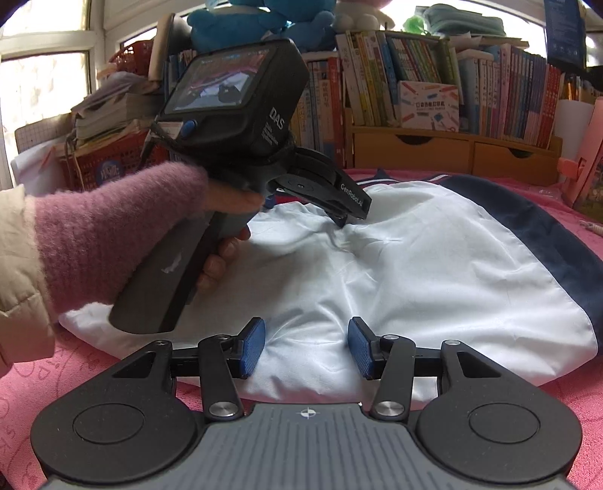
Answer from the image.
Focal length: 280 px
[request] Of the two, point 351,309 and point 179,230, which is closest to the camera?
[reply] Point 179,230.
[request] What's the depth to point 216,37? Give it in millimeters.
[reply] 404mm.
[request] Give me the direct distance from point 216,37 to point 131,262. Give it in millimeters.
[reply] 529mm.
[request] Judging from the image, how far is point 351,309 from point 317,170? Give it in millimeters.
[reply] 88mm.
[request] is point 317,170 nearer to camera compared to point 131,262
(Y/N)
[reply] N.
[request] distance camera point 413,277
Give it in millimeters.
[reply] 178mm.
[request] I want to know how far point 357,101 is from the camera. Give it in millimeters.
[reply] 504mm.
